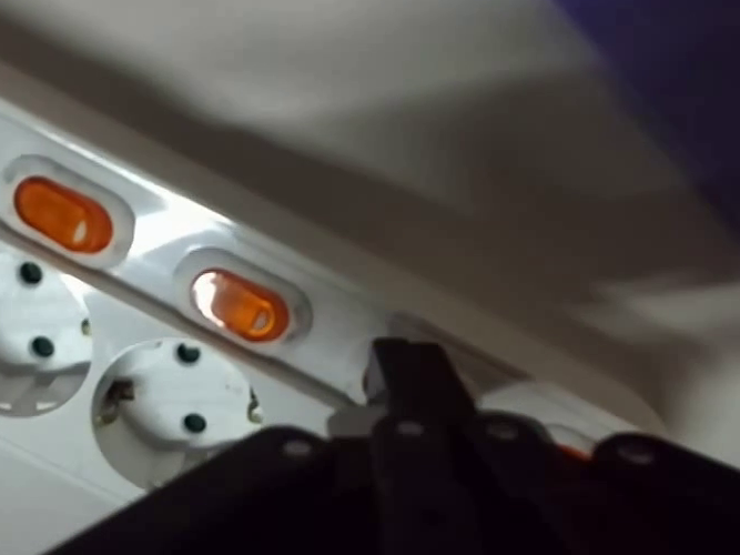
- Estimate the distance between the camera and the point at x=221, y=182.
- Looks like 192 mm.
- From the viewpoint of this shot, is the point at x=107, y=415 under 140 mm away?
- No.
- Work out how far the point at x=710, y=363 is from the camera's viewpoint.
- It's 218 mm away.
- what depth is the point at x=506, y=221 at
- Maybe 205 mm.
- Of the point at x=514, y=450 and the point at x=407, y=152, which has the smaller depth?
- It looks like the point at x=514, y=450 is nearer.
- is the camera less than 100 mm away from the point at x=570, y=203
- No.
